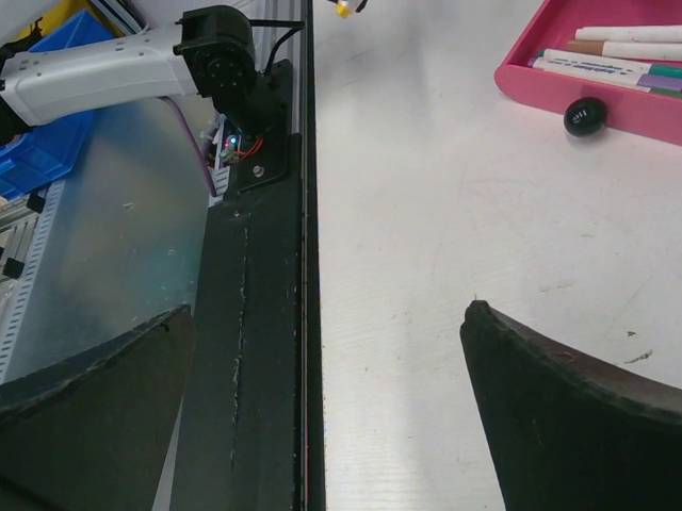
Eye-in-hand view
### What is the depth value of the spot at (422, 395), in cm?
about 35.1 cm

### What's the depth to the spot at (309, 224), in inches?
about 18.8 in

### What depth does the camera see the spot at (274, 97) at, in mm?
about 557 mm

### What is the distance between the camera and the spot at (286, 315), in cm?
about 44.0 cm

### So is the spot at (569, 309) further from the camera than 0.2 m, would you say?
yes

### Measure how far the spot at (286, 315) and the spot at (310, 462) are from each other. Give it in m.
about 0.134 m

